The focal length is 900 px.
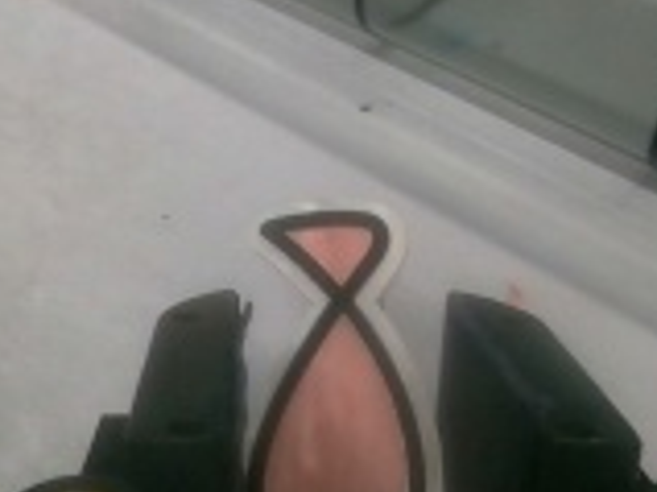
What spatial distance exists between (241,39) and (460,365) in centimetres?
11.2

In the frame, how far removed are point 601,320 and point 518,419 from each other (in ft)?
0.217

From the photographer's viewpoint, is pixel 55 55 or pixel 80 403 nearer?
pixel 80 403

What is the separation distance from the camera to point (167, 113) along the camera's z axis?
173mm

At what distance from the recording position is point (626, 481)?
72mm

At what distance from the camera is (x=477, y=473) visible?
3.41 inches

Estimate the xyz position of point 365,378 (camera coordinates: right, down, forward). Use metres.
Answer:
(0.004, 0.014, 0.096)

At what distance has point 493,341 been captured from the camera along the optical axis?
8.9cm

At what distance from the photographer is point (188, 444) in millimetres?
74

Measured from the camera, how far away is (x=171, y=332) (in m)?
0.097

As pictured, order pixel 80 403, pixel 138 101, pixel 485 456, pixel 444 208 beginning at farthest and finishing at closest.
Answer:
pixel 138 101
pixel 444 208
pixel 80 403
pixel 485 456

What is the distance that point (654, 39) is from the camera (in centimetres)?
17.6

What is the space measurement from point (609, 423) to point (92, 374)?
0.086m

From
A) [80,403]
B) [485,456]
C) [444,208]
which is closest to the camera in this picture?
[485,456]

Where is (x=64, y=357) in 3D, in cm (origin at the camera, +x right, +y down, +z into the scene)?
(-4.2, 1.8, 13.8)

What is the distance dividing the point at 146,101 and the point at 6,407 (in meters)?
0.069

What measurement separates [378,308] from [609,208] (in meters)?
0.068

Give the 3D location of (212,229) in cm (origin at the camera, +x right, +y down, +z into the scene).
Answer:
(-2.0, -0.3, 15.4)

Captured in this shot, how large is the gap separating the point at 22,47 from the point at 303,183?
0.072 m

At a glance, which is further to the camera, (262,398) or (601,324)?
(601,324)

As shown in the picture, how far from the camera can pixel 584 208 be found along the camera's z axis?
15.4cm

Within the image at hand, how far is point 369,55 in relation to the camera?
0.596 ft

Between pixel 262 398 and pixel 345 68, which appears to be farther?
pixel 345 68
